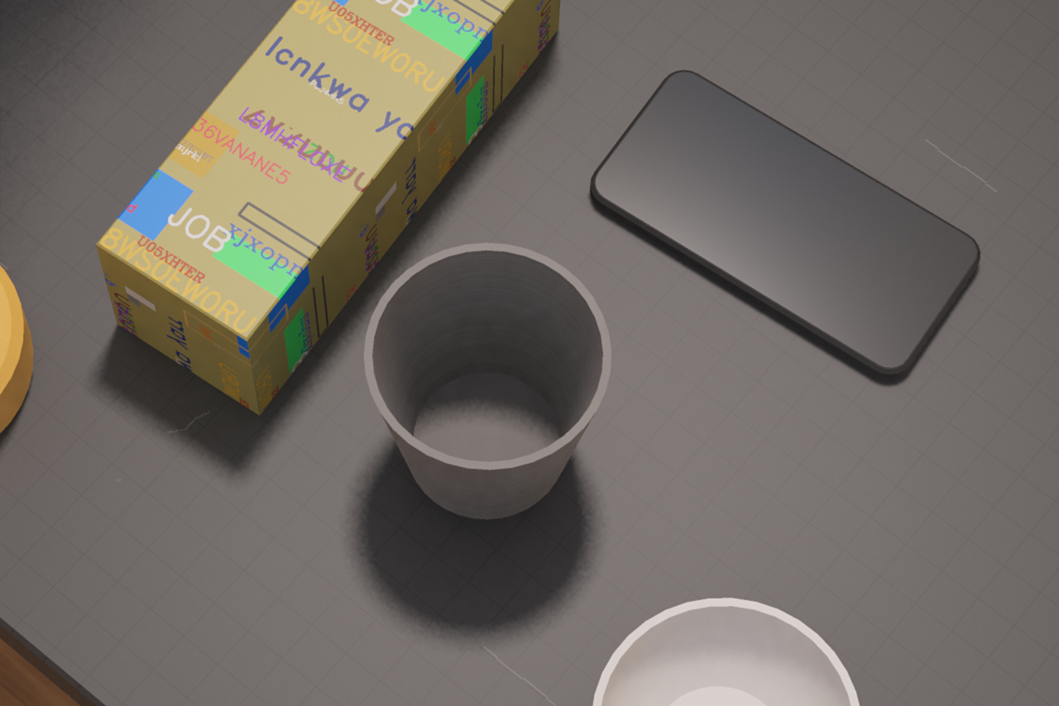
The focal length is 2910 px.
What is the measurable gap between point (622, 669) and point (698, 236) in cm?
18.7

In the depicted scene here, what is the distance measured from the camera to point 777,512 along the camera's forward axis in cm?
110.3

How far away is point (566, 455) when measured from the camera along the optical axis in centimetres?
104.8

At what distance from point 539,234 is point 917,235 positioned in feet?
0.486

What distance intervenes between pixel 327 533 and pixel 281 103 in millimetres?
162

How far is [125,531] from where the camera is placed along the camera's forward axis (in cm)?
109.4

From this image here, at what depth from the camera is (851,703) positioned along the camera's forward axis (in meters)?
1.034

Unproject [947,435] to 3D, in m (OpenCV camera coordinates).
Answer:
(0.160, 0.032, 1.117)

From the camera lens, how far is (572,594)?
108.8 centimetres

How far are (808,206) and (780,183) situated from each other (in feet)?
0.048

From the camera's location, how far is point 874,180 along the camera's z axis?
115.1 cm

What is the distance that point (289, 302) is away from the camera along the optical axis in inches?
42.04

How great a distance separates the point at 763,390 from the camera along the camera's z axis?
3.684ft

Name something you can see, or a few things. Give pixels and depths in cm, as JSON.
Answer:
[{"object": "phone", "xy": [785, 223], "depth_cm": 114.2}]

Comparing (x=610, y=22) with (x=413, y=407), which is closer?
(x=413, y=407)

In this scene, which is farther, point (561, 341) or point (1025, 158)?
point (1025, 158)

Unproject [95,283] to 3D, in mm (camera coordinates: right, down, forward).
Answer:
(-169, -27, 1135)
